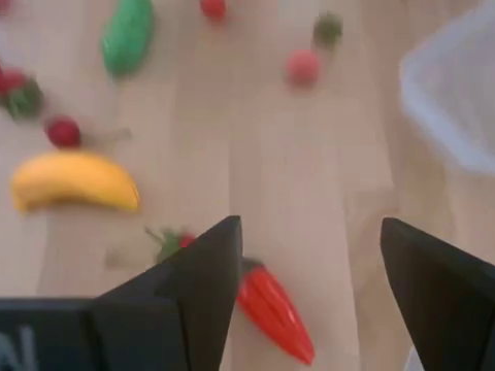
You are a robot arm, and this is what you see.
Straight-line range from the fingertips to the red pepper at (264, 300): 13.2 centimeters.
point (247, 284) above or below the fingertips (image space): Below.
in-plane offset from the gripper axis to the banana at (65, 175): Left: 16.2 centimeters, then down: 2.1 centimeters.
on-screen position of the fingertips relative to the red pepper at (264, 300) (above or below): Above.
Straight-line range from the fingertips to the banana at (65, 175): 20.9 centimeters.
